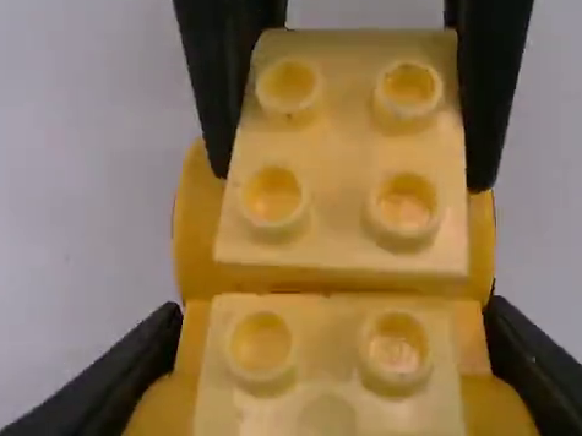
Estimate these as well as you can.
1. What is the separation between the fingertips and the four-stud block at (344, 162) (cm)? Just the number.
4.4
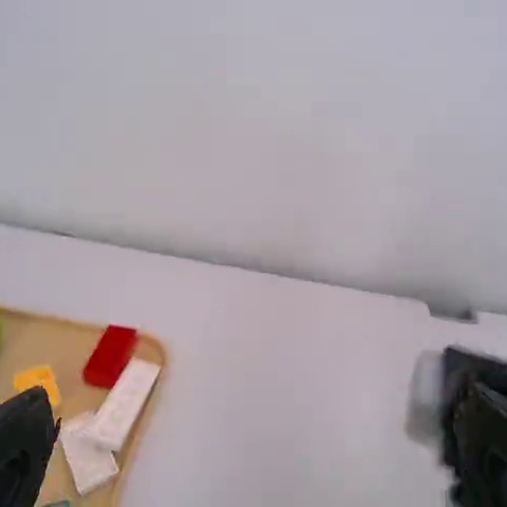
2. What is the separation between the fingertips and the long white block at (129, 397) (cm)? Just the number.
32.4
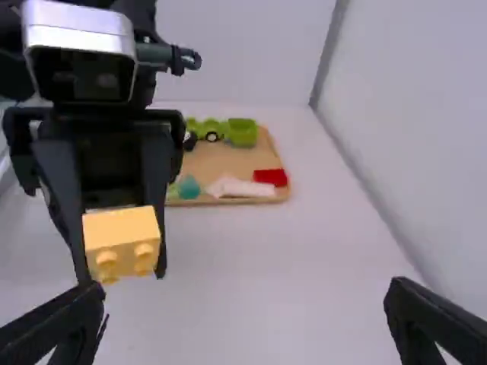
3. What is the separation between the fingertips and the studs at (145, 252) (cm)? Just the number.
5.4
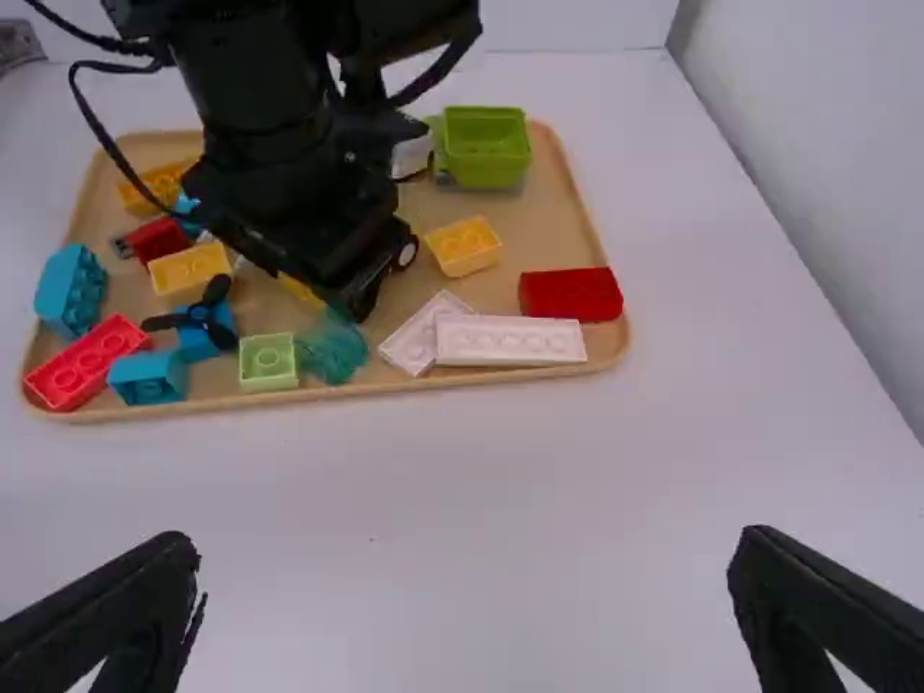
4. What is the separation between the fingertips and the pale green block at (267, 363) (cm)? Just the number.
27.2
